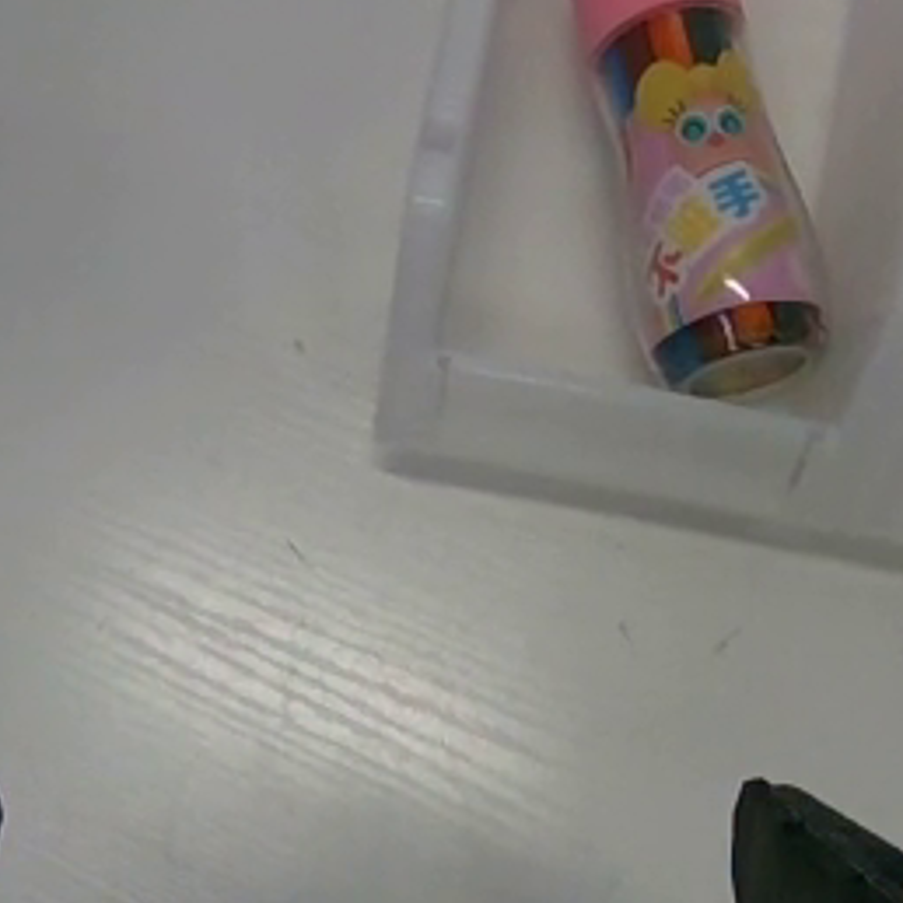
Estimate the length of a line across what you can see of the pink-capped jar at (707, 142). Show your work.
True span ≈ 3.7 cm
Endpoints: (621, 164), (770, 127)
Span in the image = sqrt((770 - 621)^2 + (164 - 127)^2) = 154 px
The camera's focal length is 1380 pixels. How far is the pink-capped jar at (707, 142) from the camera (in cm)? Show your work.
Depth = focal length * true span / span in the image = 1380 * 3.7 / 154 = 33.2 cm
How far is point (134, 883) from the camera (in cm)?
35.8
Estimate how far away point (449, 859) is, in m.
0.360
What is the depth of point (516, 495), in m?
0.371
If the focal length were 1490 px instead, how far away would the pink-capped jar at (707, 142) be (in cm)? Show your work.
Depth = focal length * true span / span in the image = 1490 * 3.7 / 154 = 35.8 cm
